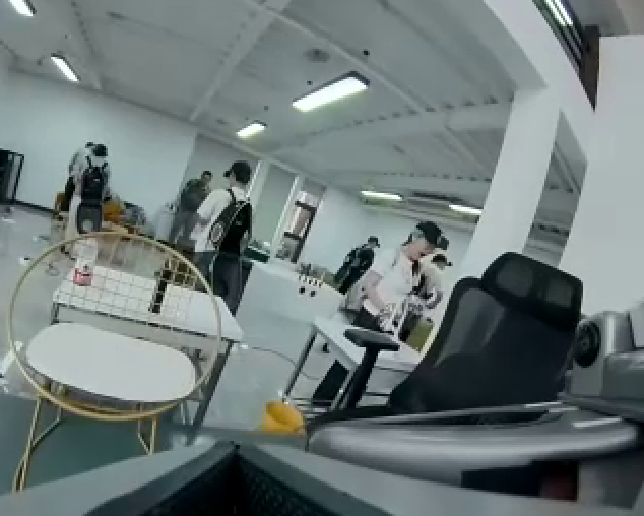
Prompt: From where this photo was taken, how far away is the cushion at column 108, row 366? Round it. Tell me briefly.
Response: The camera sees the cushion at column 108, row 366 at a depth of 0.5 m.

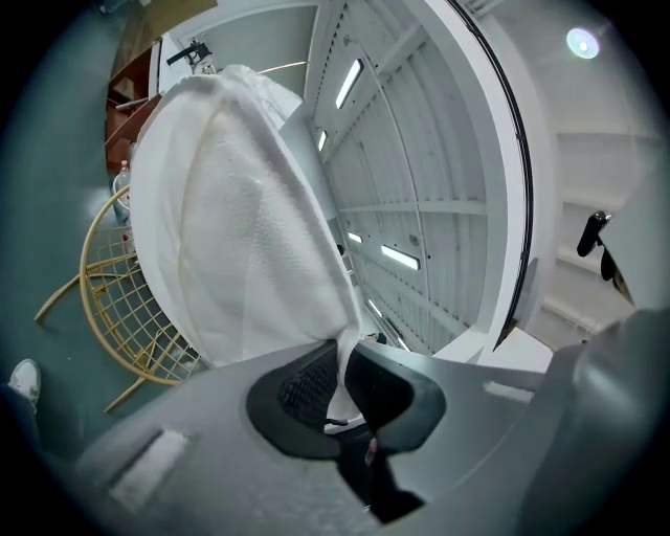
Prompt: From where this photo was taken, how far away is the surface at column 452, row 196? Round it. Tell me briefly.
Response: The camera sees the surface at column 452, row 196 at a depth of 1.4 m.

